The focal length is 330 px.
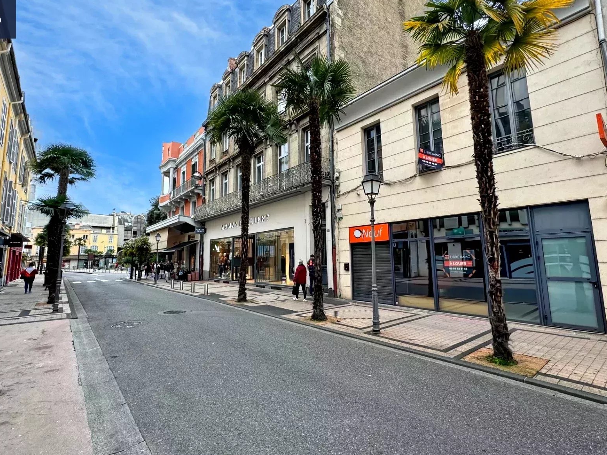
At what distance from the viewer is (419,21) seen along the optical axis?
671 centimetres

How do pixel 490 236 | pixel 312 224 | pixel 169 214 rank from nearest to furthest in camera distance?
1. pixel 490 236
2. pixel 312 224
3. pixel 169 214

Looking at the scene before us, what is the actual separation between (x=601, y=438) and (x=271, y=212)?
55.4ft

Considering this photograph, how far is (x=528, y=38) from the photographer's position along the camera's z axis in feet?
20.2

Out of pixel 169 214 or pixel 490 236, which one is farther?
pixel 169 214

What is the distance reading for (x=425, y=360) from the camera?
612 cm

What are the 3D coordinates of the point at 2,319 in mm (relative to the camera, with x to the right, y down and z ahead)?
(-9063, 2747, 10085)

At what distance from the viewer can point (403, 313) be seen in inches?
414

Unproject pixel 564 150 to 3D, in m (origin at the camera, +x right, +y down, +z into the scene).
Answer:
(6.43, -1.92, 7.84)

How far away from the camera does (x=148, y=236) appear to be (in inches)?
1616

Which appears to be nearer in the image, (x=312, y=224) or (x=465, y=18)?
(x=465, y=18)

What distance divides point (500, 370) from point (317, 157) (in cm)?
734

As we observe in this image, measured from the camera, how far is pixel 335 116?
12408mm

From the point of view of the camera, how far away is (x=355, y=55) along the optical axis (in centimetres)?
1590

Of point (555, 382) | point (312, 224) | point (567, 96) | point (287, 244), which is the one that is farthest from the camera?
point (287, 244)

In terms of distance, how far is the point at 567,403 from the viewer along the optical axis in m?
4.28

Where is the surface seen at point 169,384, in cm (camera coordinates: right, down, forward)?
(-193, 227, 484)

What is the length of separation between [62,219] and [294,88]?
38.8 ft

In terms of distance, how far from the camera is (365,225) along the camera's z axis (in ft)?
42.4

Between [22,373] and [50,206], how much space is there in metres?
11.8

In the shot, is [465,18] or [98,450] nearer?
[98,450]

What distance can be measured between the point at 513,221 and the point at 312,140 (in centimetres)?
627

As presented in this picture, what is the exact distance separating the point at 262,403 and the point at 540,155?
8.81 metres
